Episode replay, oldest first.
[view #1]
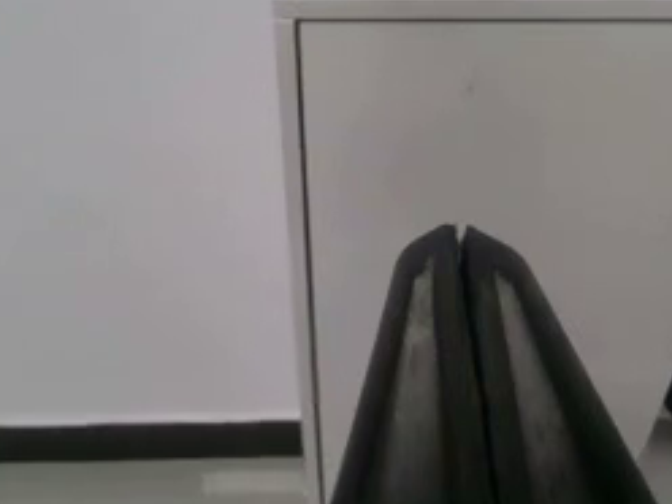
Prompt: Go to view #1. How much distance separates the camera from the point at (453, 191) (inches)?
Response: 18.9

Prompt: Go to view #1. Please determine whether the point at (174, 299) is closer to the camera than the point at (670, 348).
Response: no

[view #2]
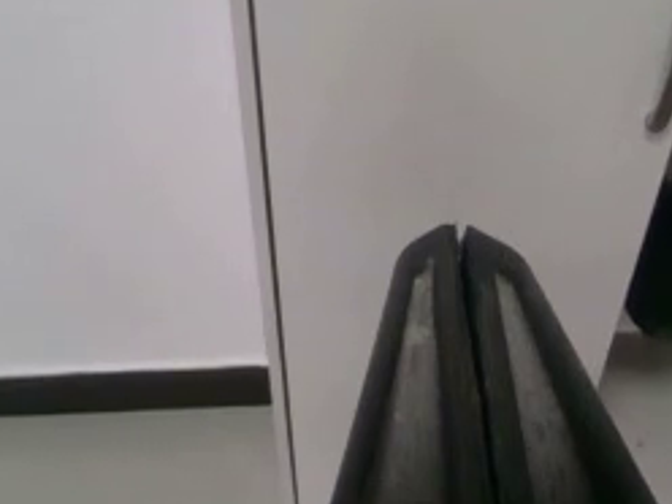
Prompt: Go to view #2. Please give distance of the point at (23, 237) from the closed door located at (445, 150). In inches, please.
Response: 22.0

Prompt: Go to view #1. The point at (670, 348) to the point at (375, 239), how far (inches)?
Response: 8.8

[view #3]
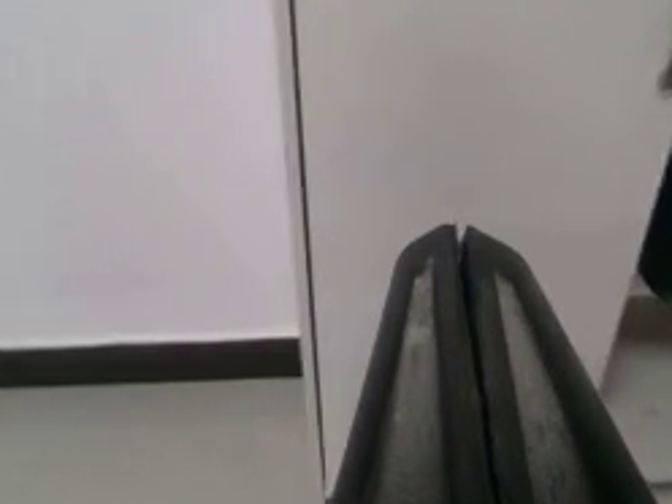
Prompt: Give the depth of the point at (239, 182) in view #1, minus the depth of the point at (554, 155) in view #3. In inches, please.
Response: 9.7

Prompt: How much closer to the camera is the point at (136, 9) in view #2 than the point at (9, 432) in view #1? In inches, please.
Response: 12.4

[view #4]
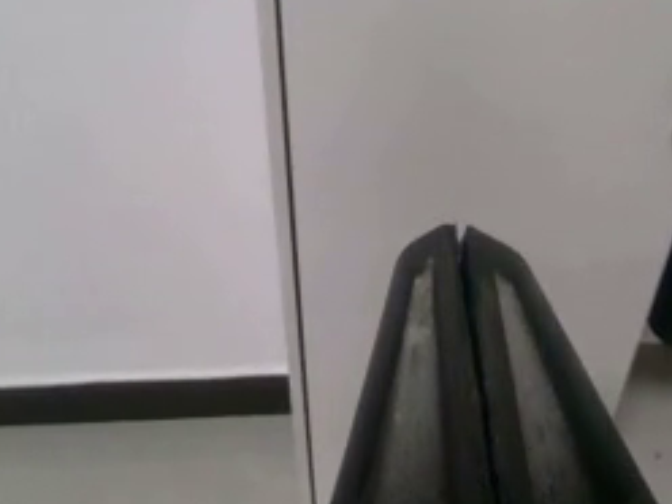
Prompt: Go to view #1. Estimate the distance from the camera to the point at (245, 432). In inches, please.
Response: 42.9

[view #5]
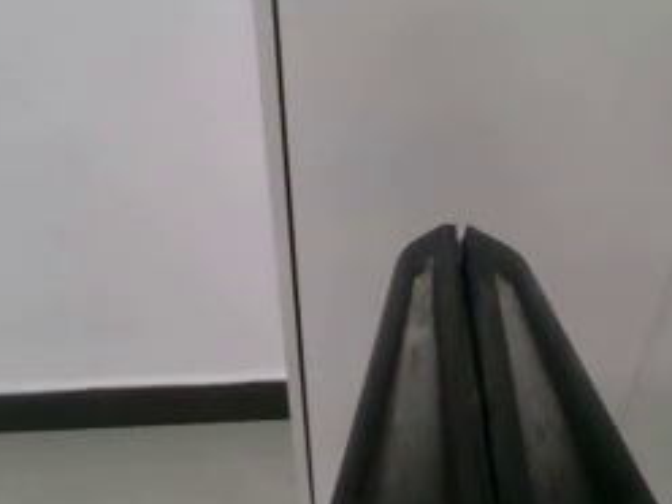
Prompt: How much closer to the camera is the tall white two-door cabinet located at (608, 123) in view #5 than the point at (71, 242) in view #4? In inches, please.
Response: 17.1

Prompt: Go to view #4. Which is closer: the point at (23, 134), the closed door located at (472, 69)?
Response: closed door located at (472, 69)

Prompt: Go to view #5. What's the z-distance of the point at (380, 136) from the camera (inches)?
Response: 19.2

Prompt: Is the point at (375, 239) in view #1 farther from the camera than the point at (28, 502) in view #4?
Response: no

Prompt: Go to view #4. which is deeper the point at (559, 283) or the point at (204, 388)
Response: point at (204, 388)

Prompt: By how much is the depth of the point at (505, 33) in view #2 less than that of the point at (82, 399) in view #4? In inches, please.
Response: 24.0

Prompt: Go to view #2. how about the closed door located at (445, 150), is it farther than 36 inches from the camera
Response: no

